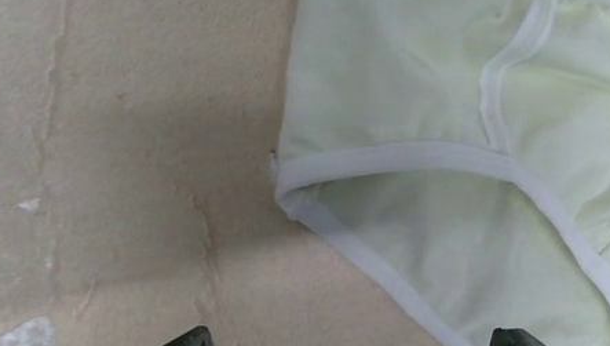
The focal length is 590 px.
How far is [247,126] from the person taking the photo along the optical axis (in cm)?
16.9

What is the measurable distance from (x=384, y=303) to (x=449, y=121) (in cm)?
6.4

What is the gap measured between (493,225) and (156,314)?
11.1cm

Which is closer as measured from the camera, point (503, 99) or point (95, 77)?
point (95, 77)

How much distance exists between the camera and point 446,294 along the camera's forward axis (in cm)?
19.8

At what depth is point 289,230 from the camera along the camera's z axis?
0.180 meters

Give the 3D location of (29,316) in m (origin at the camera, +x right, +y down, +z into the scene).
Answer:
(-0.075, 0.040, 0.172)

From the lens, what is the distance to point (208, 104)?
6.52 inches

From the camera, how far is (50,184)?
16.3 cm

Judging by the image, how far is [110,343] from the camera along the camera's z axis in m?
0.179

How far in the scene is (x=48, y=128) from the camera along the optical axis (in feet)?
0.524

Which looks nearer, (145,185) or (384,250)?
(145,185)

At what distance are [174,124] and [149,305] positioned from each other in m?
0.054

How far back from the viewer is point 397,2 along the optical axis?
168mm

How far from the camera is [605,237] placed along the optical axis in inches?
8.11

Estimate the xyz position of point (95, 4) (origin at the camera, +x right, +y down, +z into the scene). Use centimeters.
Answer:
(-4.9, -3.9, 15.4)

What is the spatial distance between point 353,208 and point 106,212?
69 millimetres

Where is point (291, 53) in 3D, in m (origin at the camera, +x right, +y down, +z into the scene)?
(-0.003, -0.032, 0.166)

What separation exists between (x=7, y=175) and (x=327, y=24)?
90 mm
